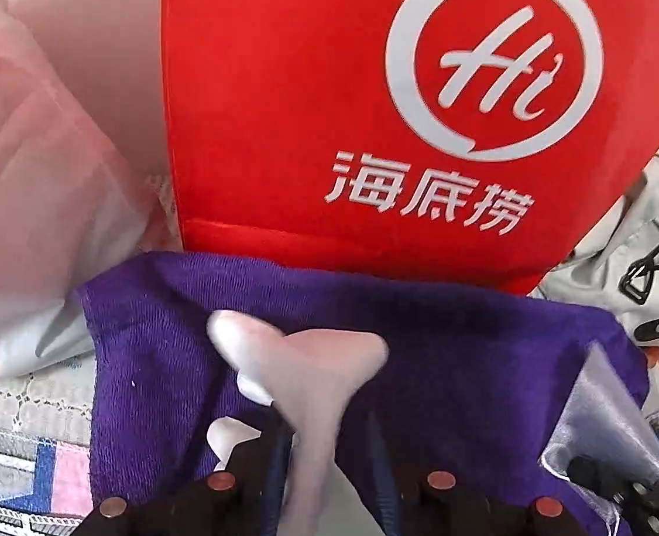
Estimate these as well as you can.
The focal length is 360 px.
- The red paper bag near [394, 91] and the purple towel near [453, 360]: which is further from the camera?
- The purple towel.
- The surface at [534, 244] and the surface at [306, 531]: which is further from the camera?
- The surface at [534, 244].
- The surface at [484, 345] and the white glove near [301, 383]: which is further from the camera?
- The surface at [484, 345].
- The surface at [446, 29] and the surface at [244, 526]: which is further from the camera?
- The surface at [446, 29].
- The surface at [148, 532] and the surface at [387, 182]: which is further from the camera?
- The surface at [387, 182].
